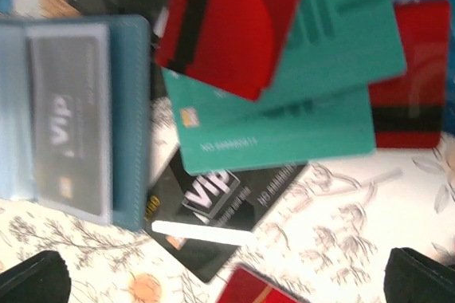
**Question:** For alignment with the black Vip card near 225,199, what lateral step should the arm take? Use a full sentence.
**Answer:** The off-center distance of the black Vip card near 225,199 from the gripper centerline is 3 millimetres to the left.

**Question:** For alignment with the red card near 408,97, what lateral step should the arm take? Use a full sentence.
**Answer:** The off-center distance of the red card near 408,97 from the gripper centerline is 65 millimetres to the right.

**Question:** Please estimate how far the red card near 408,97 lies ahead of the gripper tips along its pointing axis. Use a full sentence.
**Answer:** Looking down the gripper's axis, the fingertips are behind the red card near 408,97 by 51 millimetres.

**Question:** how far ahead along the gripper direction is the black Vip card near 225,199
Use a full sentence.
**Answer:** Depth-wise, along the approach, the black Vip card near 225,199 lies in front of the fingers by 65 millimetres.

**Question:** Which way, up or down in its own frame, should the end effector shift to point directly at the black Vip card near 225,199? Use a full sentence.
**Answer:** To aim directly at the black Vip card near 225,199, the end effector must shift, in its own frame, down.

